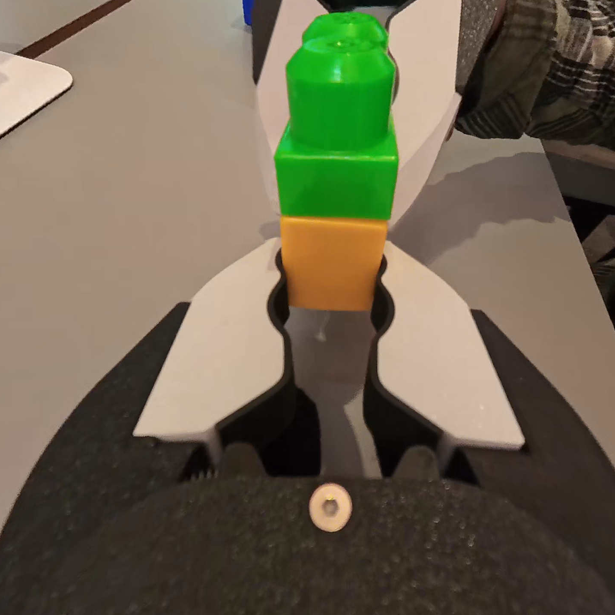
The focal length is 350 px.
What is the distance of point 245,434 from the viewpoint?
7.1 centimetres

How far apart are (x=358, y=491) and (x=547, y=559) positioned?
0.025m

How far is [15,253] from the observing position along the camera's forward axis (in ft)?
0.782

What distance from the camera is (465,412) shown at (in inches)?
2.66

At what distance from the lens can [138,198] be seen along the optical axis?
0.274 metres

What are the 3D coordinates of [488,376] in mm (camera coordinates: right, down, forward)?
(39, 14, 74)

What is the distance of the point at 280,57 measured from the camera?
133mm

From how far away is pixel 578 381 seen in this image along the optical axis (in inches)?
9.42

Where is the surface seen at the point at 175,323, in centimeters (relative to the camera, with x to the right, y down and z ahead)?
(-3.2, 0.3, 9.0)

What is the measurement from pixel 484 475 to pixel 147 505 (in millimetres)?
52

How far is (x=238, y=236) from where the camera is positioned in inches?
10.54

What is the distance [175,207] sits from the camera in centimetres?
27.5

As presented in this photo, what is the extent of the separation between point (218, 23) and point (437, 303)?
55.5 centimetres

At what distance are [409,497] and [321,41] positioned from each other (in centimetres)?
9.5

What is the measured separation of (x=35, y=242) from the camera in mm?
244

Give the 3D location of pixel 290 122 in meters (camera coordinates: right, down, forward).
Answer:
(-0.004, -0.048, 0.085)
